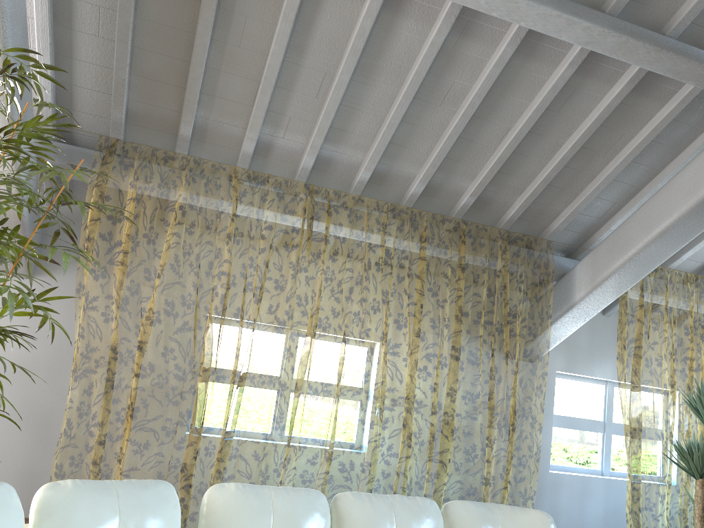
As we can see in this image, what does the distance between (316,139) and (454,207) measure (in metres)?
1.30

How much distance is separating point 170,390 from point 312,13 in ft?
24.3

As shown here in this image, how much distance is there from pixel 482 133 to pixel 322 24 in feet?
4.46

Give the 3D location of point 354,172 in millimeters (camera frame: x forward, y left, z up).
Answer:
(4477, -18, 674)

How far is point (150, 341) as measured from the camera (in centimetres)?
965

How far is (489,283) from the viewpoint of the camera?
10.5 m

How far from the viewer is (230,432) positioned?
13462mm

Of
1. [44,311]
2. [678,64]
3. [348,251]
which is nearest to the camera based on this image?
[44,311]

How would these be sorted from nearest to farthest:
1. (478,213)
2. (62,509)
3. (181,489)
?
(62,509), (478,213), (181,489)

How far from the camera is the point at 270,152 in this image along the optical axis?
4.30m

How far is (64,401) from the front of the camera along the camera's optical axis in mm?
4451

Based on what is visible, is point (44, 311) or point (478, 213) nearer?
point (44, 311)

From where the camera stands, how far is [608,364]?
601 centimetres

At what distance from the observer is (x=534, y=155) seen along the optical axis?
4375mm

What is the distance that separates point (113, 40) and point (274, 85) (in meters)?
0.97

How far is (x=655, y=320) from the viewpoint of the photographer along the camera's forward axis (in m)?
11.1

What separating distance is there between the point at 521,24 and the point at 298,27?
4.10 feet

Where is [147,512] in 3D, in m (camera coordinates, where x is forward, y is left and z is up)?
(2.00, 0.67, -0.82)

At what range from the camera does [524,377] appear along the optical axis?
10.2m

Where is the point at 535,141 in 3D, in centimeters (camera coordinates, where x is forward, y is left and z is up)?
(428, -129, 86)

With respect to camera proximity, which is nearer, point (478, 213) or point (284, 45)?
point (284, 45)

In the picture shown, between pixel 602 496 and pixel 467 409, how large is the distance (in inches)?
161

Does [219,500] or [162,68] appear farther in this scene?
[162,68]
